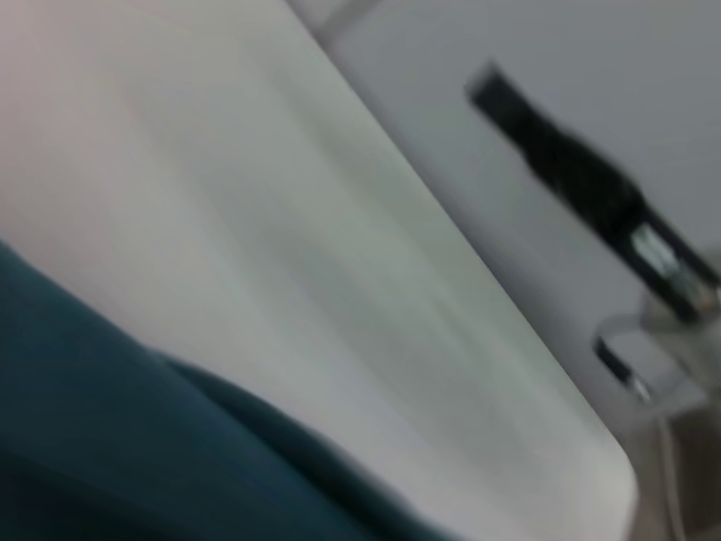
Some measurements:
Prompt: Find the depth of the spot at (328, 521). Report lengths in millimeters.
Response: 416mm.

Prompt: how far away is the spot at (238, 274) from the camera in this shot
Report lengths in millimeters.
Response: 450mm.

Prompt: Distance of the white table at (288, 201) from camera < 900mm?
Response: Yes.

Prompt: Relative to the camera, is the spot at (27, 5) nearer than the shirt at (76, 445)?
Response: No.

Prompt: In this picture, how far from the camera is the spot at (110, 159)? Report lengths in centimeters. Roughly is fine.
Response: 43cm.

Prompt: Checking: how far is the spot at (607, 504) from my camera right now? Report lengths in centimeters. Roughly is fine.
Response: 59cm.

